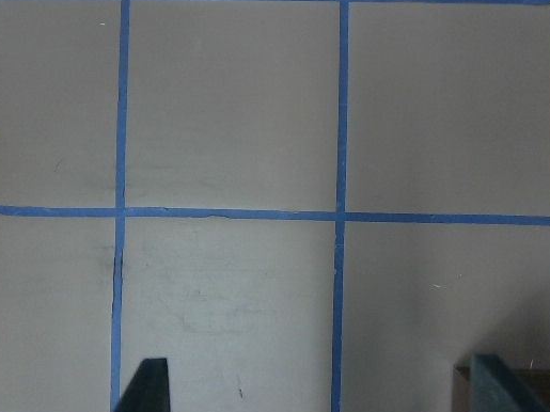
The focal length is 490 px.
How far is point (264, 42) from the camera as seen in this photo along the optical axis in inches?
21.16

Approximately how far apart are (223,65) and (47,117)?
205 millimetres

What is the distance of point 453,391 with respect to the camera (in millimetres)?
536

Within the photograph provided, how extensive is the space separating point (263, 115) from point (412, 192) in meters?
0.183

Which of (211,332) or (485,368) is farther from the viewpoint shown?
(211,332)

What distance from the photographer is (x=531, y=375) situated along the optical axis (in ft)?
1.720

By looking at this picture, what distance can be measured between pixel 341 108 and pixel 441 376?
31.0 centimetres

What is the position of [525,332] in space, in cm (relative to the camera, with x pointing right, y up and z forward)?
(27.0, -13.6, 53.3)

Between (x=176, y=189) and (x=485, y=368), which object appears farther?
(x=176, y=189)

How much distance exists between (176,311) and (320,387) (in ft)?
0.583

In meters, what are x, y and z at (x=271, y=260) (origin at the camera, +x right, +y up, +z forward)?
(-0.003, -0.060, 0.542)

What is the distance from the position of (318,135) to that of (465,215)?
7.11 inches

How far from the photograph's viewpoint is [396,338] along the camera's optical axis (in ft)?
1.768

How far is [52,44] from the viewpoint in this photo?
546 millimetres

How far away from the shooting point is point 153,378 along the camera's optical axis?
133 mm

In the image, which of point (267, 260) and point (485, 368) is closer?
point (485, 368)

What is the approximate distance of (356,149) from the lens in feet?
1.759

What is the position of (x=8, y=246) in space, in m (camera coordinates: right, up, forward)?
(-0.297, -0.044, 0.553)

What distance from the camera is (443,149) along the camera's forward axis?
0.533m

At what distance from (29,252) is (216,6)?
34.2 cm

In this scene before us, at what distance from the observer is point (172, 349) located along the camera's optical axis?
1.799 ft
